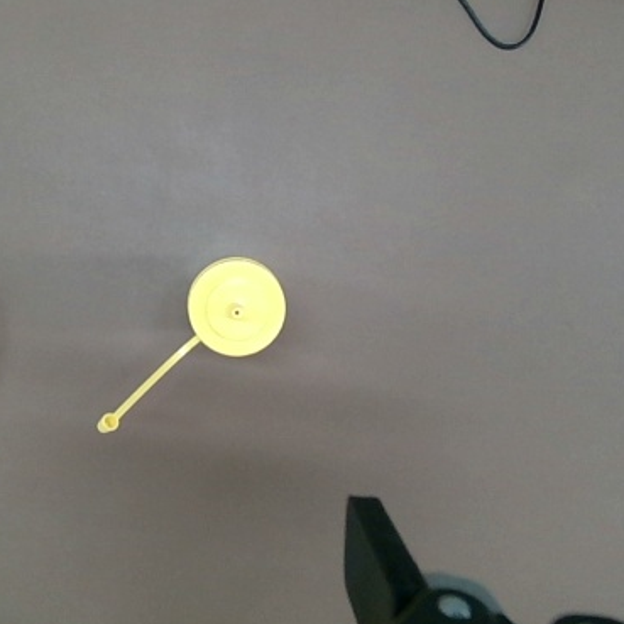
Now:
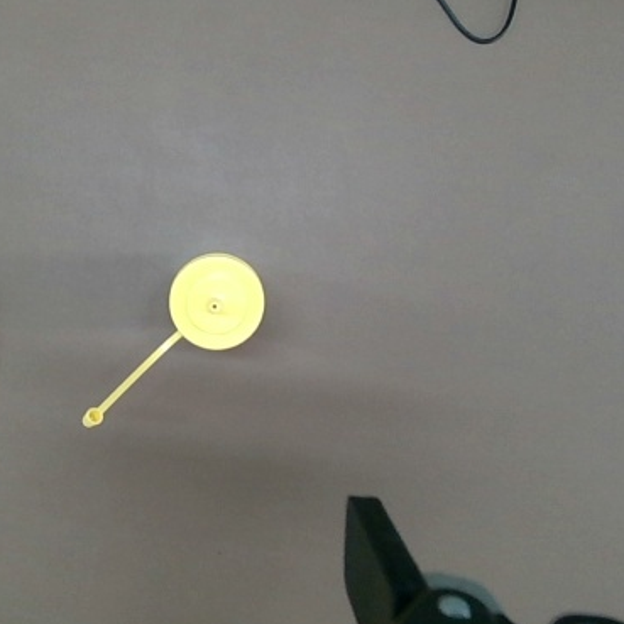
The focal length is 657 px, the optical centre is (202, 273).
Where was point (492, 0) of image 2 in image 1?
[517, 6]
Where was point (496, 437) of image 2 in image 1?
[510, 448]
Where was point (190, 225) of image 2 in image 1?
[205, 227]
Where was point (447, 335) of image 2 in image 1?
[463, 344]
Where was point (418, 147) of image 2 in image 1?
[439, 153]
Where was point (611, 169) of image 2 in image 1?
out of view
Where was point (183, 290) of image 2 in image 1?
[203, 294]
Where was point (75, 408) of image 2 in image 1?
[85, 410]
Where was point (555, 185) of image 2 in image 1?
[576, 194]
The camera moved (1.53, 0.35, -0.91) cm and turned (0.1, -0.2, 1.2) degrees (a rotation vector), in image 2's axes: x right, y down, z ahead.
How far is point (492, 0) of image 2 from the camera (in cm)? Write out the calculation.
In image 1: (517, 6)
Lens distortion: small
With the camera's turn undone = (517, 6) rotated by (-0.1, 0.2, -1.2) degrees = (514, 0)
Parallax in x = 514 - 492 = 22 px
Pixels from centre = 514 - 202 = 312 px
Depth = (focal length * move right - pixels from centre * move ahead) / parallax = (657 * 1.53 - 312 * (-0.91)) / 22 = (1005.21 - (-283.92)) / 22 = 1289.13 / 22 = 58.6 cm
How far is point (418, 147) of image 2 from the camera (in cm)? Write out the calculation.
In image 1: (439, 153)
Lens distortion: small
With the camera's turn undone = (439, 153) rotated by (-0.1, 0.2, -1.2) degrees = (439, 149)
Parallax in x = 439 - 418 = 21 px
Pixels from centre = 439 - 202 = 237 px
Depth = (focal length * move right - pixels from centre * move ahead) / parallax = (657 * 1.53 - 237 * (-0.91)) / 21 = (1005.21 - (-215.67)) / 21 = 1220.88 / 21 = 58.1 cm
